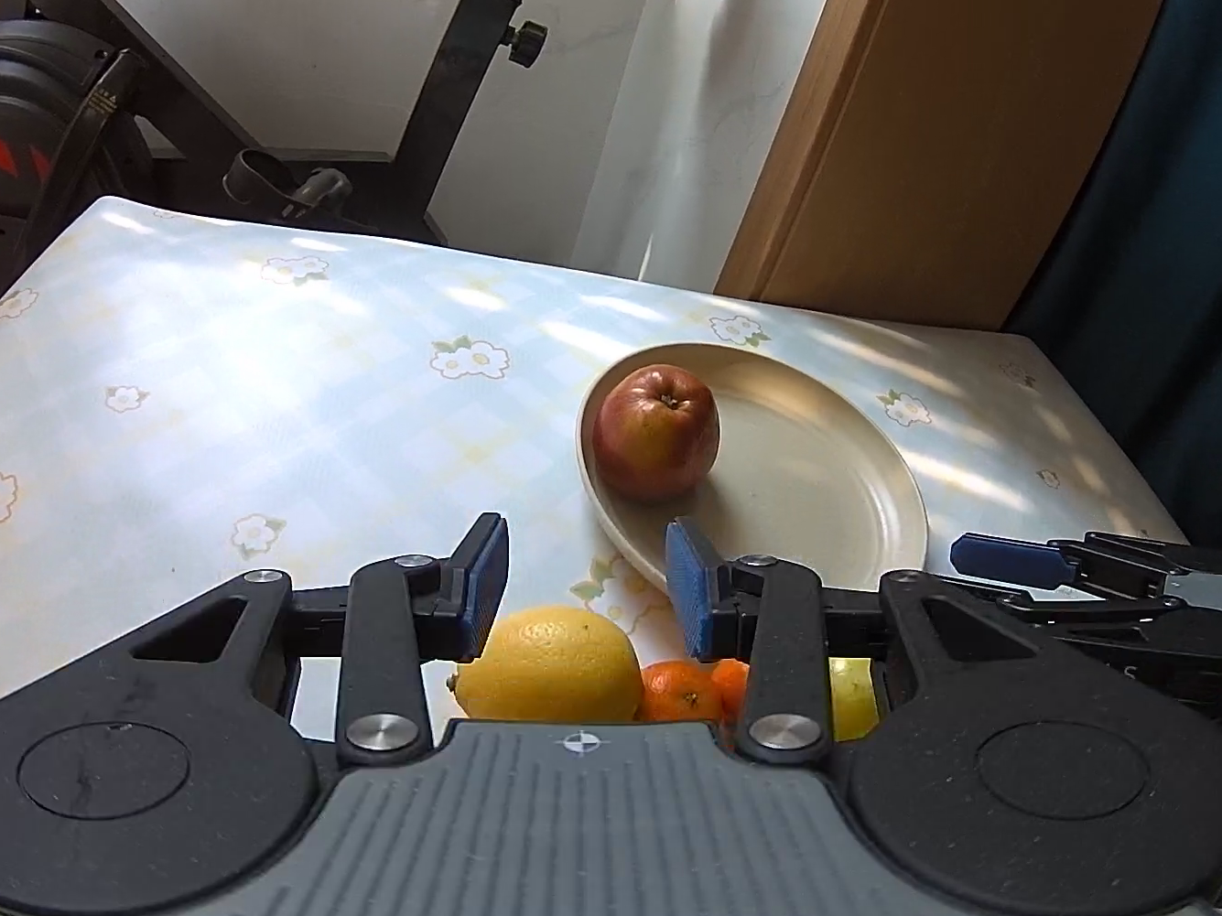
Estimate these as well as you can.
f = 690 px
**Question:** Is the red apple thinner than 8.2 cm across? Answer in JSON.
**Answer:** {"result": true}

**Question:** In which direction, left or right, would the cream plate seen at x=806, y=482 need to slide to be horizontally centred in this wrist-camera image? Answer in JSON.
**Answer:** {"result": "left"}

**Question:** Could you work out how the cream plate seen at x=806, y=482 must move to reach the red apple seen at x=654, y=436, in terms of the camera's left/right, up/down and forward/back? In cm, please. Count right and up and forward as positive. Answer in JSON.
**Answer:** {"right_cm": -9, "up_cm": 3, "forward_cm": -7}

